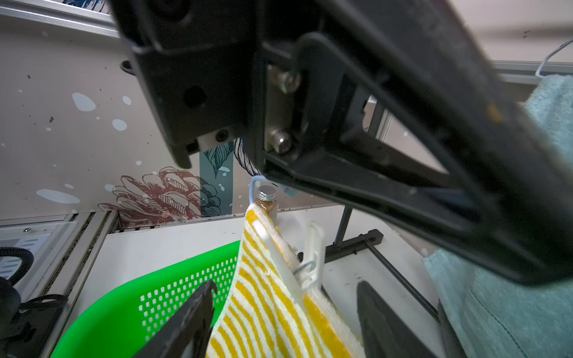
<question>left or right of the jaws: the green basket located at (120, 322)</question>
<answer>left</answer>
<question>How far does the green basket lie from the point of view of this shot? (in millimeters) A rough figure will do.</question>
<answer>236</answer>
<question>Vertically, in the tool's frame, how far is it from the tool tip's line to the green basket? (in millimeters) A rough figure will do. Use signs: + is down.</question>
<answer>161</answer>
